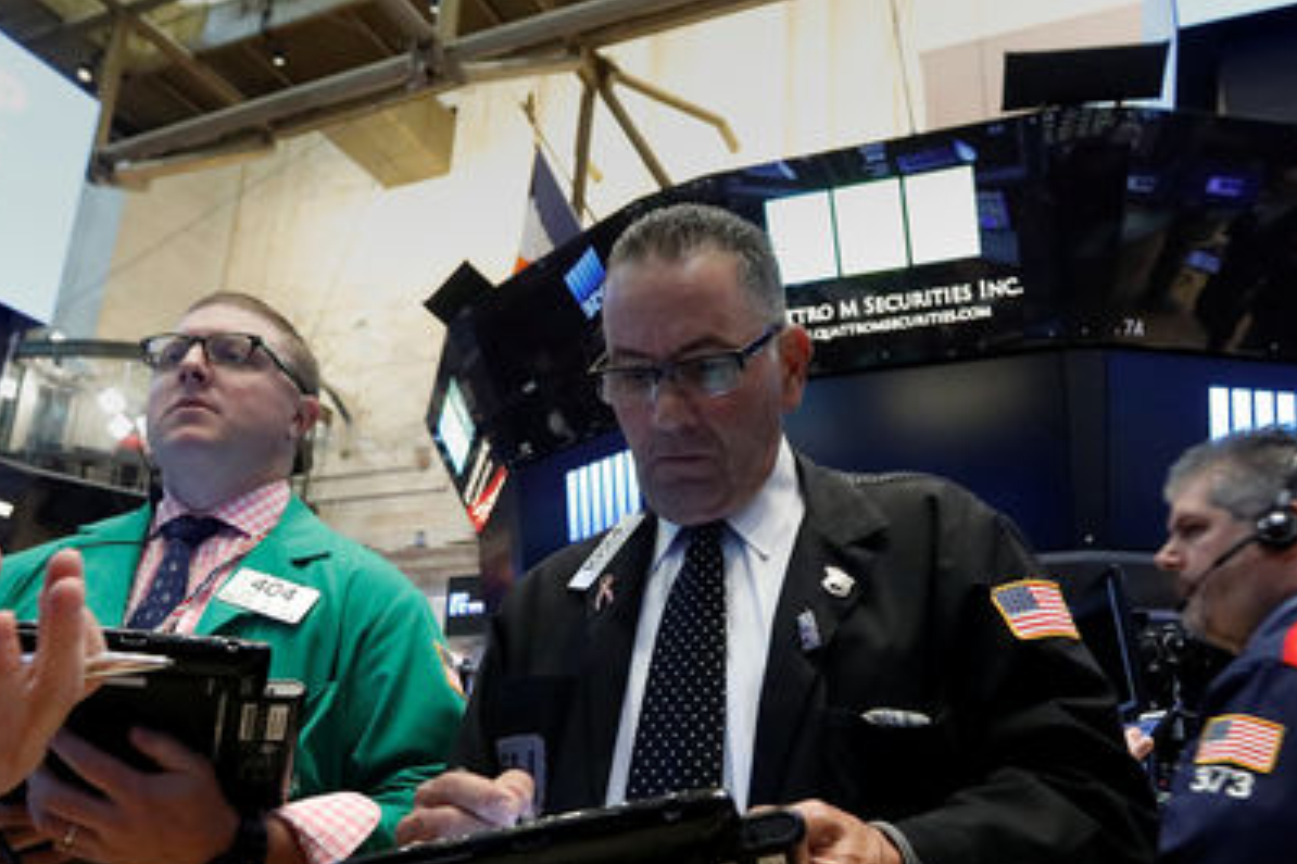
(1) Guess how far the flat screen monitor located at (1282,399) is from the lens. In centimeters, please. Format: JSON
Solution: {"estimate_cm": 287.3}
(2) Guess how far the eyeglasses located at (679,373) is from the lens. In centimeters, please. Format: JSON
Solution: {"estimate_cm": 101.6}
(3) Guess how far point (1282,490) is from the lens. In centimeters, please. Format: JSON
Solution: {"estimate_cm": 151.8}
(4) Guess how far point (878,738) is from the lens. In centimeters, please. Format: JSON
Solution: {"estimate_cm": 91.1}
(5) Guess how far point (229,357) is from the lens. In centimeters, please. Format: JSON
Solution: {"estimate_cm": 131.6}
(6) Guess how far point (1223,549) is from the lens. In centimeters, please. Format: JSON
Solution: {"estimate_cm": 153.8}
